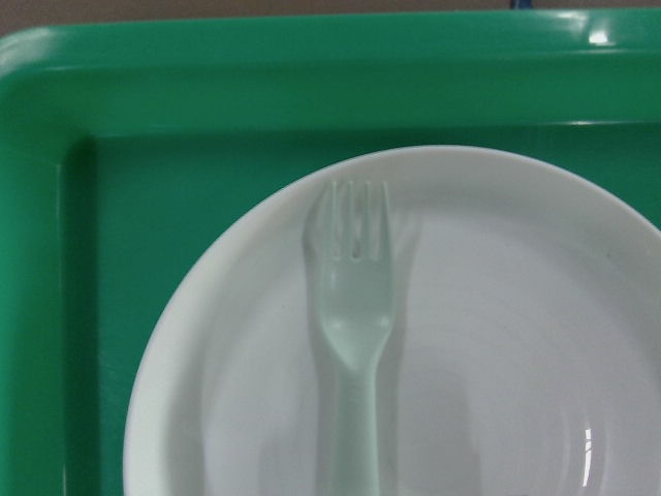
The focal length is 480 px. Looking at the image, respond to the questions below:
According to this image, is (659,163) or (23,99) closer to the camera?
(23,99)

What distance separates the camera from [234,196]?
164 millimetres

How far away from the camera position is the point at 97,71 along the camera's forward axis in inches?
5.32

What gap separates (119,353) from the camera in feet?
0.531

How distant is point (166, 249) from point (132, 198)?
0.021 metres

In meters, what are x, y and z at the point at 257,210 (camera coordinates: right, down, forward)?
(-0.022, -0.012, 0.147)

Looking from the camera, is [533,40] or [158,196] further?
[158,196]

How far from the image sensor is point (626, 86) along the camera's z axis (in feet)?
0.485

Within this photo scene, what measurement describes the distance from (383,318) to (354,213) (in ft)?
0.113

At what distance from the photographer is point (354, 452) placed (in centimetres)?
14.8

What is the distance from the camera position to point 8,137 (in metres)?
0.144

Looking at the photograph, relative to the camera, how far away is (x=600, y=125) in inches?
6.47

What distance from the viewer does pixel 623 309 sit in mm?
153

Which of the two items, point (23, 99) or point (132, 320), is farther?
point (132, 320)

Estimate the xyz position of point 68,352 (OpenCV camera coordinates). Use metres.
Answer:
(-0.088, 0.034, 0.160)

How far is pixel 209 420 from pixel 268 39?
0.115m

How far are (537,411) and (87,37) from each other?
0.176m

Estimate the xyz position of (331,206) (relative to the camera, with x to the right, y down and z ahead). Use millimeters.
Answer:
(0, -14, 150)

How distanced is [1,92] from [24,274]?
54mm

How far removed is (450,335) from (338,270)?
0.139 feet

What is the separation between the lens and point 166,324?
5.60 inches
